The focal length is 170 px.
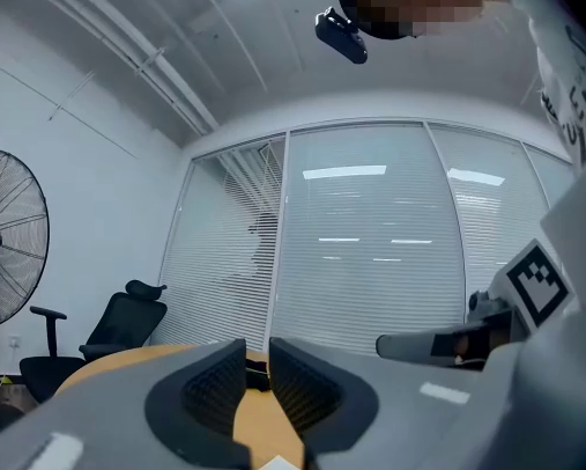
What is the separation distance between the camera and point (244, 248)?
1.164 m

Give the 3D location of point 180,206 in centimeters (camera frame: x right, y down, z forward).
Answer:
(-110.8, -31.0, 150.9)

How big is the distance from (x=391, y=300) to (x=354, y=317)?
0.712 ft

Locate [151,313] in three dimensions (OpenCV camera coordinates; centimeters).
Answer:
(-91.8, 51.3, 83.6)

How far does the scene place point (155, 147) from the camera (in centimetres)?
142.4

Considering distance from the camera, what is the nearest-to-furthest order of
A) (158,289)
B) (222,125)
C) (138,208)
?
(158,289)
(138,208)
(222,125)

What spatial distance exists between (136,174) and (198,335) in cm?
158.3

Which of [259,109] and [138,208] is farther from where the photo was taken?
[259,109]

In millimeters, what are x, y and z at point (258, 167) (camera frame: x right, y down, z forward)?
(-277, -577, 1411)

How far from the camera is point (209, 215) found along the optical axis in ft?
4.445

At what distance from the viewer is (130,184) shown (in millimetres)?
1144

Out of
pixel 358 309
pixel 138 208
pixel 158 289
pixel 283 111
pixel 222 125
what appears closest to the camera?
pixel 358 309

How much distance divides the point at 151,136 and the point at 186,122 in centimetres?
41.9

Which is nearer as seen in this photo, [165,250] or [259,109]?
[165,250]

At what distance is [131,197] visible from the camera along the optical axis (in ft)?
3.783

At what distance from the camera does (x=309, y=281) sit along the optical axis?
38.89 inches

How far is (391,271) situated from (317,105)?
5.023 feet

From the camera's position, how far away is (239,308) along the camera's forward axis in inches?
39.89

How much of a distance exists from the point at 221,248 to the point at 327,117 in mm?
1406

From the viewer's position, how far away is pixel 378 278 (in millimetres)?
912

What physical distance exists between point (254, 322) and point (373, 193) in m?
1.090

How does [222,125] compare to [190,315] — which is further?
[222,125]

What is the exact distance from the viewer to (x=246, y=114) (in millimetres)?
1711
